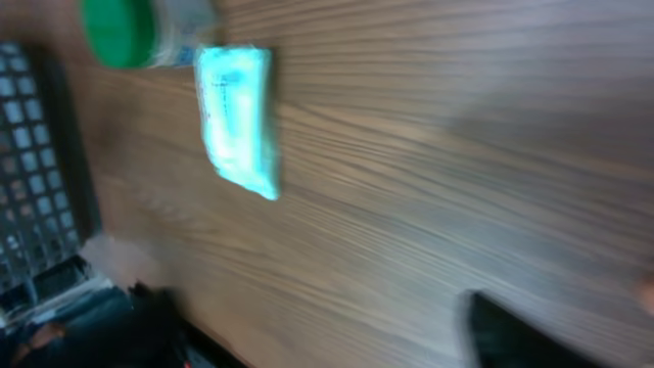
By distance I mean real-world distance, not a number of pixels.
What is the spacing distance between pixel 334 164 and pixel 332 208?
0.130ft

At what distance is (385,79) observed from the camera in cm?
22.1

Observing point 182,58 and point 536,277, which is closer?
point 536,277

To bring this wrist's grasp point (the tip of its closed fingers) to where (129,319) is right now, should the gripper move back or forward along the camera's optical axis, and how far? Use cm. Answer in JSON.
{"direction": "back", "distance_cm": 2.1}

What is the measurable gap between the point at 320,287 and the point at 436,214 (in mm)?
148

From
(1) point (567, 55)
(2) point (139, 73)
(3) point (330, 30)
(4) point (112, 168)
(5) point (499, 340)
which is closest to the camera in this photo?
(5) point (499, 340)

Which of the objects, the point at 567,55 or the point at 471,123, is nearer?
the point at 567,55

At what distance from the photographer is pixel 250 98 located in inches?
10.38

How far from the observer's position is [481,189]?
0.683 feet

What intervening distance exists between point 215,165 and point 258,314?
0.618 ft

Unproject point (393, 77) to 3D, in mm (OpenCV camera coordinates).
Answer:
(46, -69, 217)

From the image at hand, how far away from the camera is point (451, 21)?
18.9cm

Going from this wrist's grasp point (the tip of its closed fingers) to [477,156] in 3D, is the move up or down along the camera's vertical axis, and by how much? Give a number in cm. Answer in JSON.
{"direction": "up", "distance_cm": 5.1}

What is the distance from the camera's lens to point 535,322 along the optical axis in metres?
0.215

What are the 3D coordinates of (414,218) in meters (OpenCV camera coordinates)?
(0.066, 0.026, 0.241)

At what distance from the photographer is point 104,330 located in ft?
0.221

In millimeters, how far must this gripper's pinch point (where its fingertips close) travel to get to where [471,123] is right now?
155

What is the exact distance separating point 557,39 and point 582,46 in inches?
0.46

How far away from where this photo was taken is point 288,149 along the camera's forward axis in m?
0.291

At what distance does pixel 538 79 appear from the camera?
0.174m

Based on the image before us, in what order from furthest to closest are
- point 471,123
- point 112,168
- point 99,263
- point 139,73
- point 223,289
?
point 99,263 > point 112,168 > point 223,289 > point 139,73 > point 471,123

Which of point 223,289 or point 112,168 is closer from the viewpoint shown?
point 223,289

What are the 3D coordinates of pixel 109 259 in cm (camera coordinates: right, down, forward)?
(-42.4, 15.1, 65.1)

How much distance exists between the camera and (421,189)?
0.231 metres

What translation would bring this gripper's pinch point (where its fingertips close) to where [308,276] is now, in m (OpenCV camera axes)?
(-0.016, 0.058, 0.234)

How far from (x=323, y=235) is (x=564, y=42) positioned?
21.6cm

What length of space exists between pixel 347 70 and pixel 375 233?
12.7 cm
